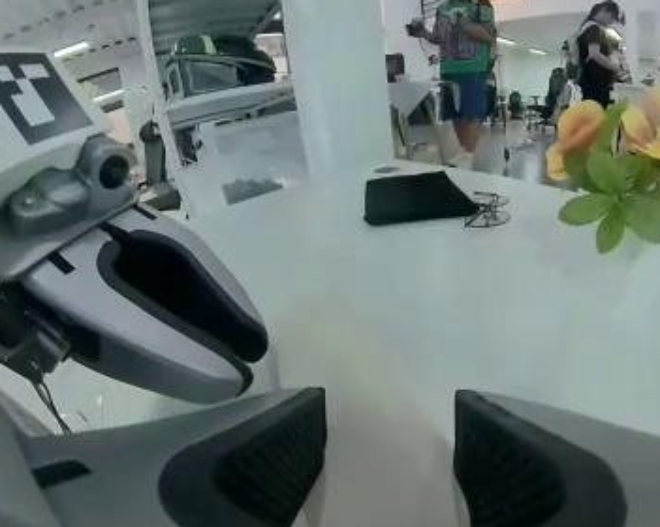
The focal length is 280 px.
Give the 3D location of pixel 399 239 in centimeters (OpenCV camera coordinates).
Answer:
(7.5, -2.6, 30.1)

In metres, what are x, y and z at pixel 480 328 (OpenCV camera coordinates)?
(0.097, 0.044, 0.167)

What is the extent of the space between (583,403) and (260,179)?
45.44 inches

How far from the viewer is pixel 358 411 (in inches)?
5.61

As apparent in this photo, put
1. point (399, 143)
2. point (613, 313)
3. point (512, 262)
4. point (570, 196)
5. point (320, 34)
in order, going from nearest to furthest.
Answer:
point (613, 313)
point (512, 262)
point (570, 196)
point (320, 34)
point (399, 143)

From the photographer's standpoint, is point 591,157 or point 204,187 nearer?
point 591,157

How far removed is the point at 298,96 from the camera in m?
0.898

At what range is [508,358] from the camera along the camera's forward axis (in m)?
0.141

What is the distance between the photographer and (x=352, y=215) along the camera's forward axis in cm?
39.4

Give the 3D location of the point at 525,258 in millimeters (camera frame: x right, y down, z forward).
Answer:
(175, -3, 218)

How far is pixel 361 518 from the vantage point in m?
0.096

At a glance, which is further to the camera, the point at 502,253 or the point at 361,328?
the point at 502,253

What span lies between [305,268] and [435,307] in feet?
0.461

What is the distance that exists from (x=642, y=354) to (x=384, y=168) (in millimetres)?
580

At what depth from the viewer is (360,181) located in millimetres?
541

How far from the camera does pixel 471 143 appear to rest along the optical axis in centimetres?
189.6

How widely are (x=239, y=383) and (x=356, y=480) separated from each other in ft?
0.223

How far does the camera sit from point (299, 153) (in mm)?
1083

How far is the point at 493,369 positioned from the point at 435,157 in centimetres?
207.0

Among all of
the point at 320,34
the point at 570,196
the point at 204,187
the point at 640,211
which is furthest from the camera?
the point at 204,187

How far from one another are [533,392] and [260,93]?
1.121m

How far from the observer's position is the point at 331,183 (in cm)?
56.9

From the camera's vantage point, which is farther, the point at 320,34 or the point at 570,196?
the point at 320,34
